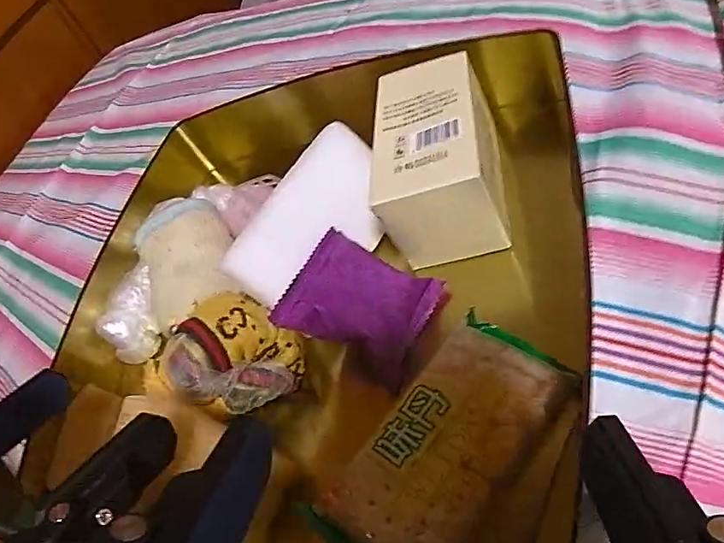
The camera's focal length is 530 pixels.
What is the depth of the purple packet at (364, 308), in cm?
23.3
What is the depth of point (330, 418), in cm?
23.2
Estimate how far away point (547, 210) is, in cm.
25.2
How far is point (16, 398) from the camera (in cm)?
15.8
